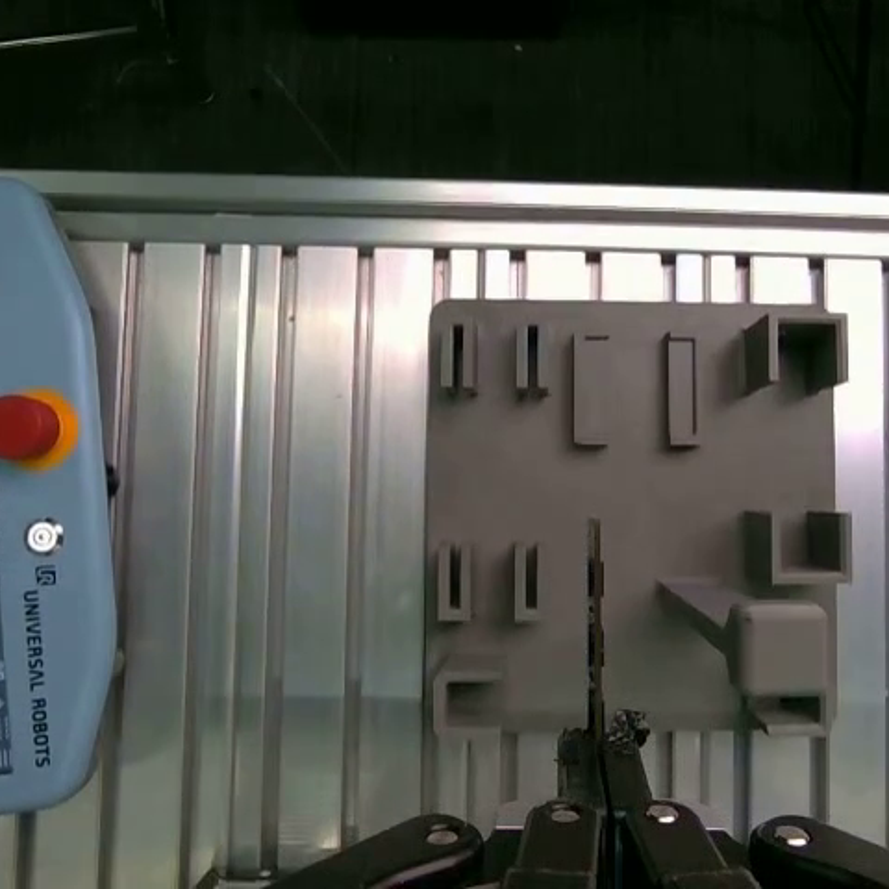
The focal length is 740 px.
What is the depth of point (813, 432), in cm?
37.6
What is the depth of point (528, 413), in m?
0.37
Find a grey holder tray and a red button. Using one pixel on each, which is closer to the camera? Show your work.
Grey holder tray: pixel (673, 425), depth ~ 36.4 cm
Red button: pixel (19, 426), depth ~ 31.5 cm
Comparison: 31.5 < 36.4
Closer to the camera: red button
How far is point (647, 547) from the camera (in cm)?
37.0
